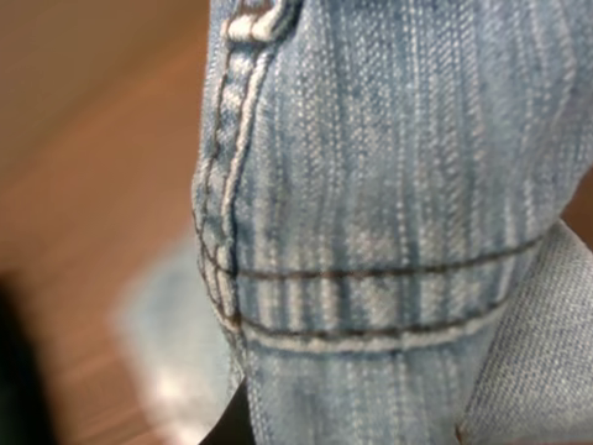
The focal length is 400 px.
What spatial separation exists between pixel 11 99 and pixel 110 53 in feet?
0.254

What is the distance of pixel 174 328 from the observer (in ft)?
0.931

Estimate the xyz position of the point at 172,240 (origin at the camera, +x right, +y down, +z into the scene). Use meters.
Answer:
(-0.087, 0.013, 0.286)

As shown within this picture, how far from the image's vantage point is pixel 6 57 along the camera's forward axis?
256 millimetres

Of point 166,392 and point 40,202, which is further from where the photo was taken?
point 40,202

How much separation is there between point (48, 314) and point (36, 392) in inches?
2.65

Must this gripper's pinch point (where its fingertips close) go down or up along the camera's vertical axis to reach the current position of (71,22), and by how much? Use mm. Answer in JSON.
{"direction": "up", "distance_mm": 156}

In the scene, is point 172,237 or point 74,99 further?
point 74,99

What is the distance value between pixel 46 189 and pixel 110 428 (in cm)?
20.4

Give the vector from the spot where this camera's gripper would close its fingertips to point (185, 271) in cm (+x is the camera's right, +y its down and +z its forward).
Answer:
(-8.0, 0.0, 18.5)

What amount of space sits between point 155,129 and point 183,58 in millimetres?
54

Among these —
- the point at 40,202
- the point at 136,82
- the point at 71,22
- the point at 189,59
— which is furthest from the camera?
the point at 40,202

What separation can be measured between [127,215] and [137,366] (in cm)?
11.2

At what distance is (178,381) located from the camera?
0.924ft

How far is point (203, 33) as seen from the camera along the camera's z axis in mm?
277

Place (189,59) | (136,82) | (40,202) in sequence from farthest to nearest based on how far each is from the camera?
(40,202), (136,82), (189,59)

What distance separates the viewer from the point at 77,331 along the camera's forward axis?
0.332m

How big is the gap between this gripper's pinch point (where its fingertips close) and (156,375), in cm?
23.5

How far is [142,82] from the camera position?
30.2cm

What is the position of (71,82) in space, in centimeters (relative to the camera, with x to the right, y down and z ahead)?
(-16.3, -10.1, 29.6)

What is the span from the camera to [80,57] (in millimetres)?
277

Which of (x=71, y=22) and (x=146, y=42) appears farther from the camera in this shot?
(x=146, y=42)

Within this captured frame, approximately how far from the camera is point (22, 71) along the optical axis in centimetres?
27.0

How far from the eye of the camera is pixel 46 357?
1.148 feet

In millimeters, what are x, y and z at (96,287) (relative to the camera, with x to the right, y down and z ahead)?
(-157, 51, 322)

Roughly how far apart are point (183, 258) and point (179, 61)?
139mm
